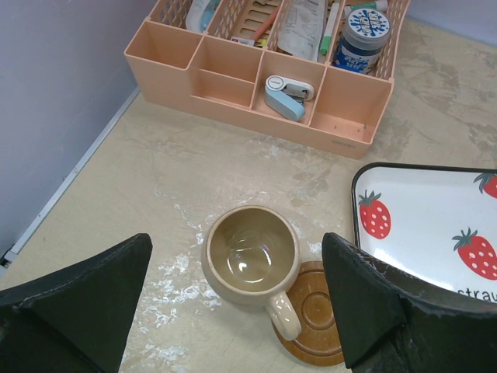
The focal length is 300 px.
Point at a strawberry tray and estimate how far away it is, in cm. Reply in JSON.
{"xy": [425, 219], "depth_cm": 38.6}
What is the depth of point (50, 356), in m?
0.073
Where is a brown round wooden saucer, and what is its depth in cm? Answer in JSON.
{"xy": [318, 347], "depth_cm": 32.0}
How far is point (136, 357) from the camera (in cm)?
31.9
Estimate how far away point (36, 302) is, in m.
0.069
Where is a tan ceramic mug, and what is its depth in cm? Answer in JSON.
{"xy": [251, 260], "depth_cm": 35.3}
